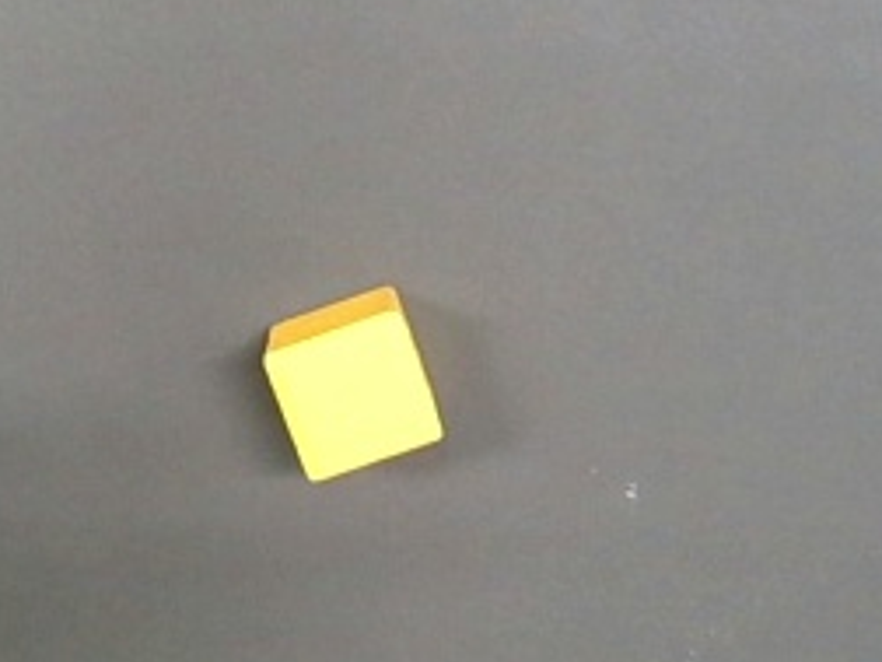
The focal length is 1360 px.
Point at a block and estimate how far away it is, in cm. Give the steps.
Position in the image: (351, 387)
Endpoints: (276, 410), (422, 361)
Size in the image = √((422 − 276)² + (410 − 361)²) = 154 px
Physical size ≈ 5.4 cm
Depth = focal length × physical size ÷ size in the image = 1360 × 5.4 ÷ 154 = 47.7 cm
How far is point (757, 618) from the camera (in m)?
0.538
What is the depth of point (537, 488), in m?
0.529
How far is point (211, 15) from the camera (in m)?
0.496
